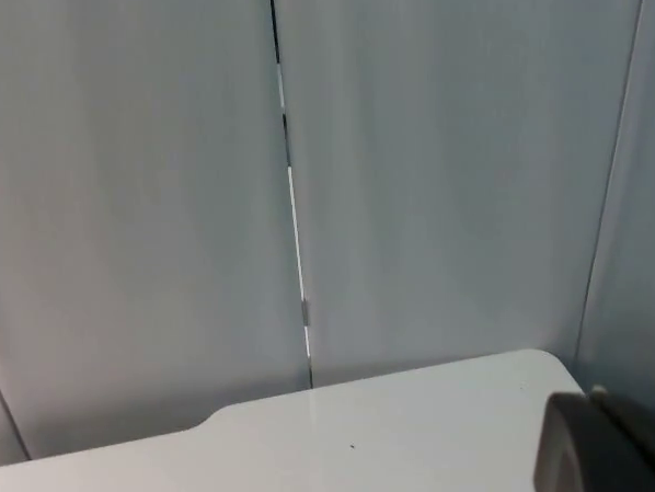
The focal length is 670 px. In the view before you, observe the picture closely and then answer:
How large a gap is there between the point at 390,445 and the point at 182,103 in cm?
48.7

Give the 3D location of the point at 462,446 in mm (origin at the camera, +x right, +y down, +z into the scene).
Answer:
(171, 253, 840)

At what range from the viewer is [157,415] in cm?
95.0

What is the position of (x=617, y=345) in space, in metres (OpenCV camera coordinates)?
(0.430, 0.149, 0.993)

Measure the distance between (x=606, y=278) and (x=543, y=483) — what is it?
0.88m

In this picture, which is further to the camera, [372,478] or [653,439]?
[372,478]

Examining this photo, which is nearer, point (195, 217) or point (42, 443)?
point (195, 217)

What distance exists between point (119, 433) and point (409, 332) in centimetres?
43.7

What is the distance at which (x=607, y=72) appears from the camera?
762 millimetres

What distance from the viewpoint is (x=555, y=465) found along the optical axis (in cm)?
11.1

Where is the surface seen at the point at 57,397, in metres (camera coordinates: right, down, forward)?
(-0.364, 0.205, 0.909)

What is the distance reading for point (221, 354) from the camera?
35.72 inches

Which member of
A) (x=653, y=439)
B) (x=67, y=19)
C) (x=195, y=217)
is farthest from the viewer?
(x=195, y=217)

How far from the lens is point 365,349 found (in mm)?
941

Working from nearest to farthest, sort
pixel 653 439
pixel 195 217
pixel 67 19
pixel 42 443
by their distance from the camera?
1. pixel 653 439
2. pixel 67 19
3. pixel 195 217
4. pixel 42 443

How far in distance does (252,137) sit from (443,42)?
9.05 inches

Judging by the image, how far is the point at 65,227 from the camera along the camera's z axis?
2.543 feet

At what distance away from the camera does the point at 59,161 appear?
733 mm

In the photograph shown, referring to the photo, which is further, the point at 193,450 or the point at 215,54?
the point at 193,450

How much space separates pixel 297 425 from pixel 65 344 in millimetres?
318

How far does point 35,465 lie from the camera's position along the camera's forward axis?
859mm

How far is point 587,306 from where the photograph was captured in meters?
0.94

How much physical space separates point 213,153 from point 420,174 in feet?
0.80
